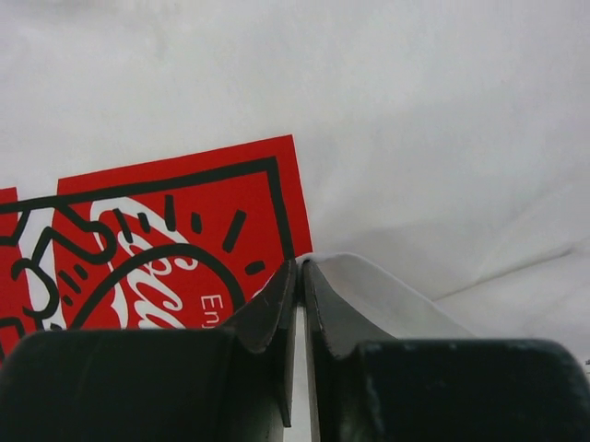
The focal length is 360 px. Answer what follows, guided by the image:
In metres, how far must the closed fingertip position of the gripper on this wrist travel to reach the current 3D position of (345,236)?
0.05

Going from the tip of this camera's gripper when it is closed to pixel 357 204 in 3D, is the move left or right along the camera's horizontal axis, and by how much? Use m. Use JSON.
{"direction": "right", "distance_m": 0.029}

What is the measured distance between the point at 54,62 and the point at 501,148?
246mm

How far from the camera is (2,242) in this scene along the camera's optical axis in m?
0.24

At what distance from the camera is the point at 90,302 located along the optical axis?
235 mm

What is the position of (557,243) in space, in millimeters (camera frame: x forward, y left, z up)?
(169, -120, -8)

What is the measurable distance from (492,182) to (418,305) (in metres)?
0.07

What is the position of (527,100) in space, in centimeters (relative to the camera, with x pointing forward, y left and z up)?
(16.1, -10.1, 5.7)

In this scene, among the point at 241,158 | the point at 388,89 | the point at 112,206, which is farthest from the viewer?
the point at 112,206

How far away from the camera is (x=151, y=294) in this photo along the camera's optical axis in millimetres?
224

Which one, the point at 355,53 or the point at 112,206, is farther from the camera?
the point at 112,206

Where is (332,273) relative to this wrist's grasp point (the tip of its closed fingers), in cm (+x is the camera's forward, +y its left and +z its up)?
(4.6, -1.7, -0.7)

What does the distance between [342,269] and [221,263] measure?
0.229 ft

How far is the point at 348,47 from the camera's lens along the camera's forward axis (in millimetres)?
173

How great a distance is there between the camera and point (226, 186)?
0.20 m

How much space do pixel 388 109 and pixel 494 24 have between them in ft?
0.18

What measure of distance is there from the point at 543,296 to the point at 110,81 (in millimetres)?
255

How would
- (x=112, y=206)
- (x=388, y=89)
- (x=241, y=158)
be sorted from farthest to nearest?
1. (x=112, y=206)
2. (x=241, y=158)
3. (x=388, y=89)

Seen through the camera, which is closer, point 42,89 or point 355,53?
point 355,53

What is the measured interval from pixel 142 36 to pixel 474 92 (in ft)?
0.57

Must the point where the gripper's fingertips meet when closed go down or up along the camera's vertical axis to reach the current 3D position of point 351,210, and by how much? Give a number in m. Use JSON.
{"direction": "up", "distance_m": 0.026}

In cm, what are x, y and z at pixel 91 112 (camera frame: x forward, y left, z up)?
(20.9, 12.3, 6.6)

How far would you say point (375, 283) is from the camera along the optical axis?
0.19m

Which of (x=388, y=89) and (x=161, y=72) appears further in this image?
(x=161, y=72)

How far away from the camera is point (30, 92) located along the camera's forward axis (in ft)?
0.70

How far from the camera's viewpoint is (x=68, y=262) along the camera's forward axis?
233mm

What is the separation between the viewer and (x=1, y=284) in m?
0.25
